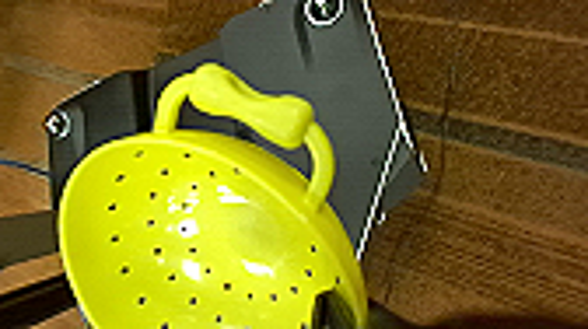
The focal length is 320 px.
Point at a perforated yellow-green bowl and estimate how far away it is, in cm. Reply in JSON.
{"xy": [204, 246], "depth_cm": 15.0}
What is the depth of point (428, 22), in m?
0.671
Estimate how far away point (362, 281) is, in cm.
11.4
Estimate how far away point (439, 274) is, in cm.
66.7
